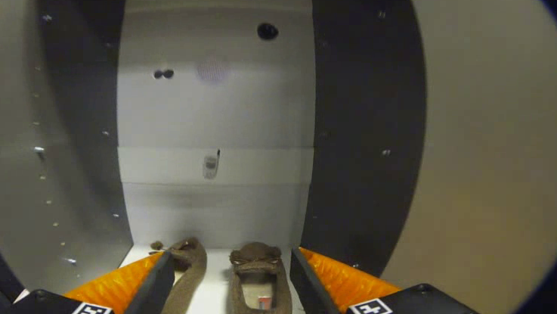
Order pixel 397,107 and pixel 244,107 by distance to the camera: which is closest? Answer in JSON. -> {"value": "pixel 397,107"}
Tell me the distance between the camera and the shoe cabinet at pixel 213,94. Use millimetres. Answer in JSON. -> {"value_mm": 380}
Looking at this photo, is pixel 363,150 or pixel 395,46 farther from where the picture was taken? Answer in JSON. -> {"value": "pixel 363,150"}
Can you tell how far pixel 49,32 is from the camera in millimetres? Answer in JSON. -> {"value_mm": 143}
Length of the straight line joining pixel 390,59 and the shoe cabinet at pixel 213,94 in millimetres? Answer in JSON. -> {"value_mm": 279}
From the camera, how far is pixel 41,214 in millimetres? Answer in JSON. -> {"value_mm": 158}
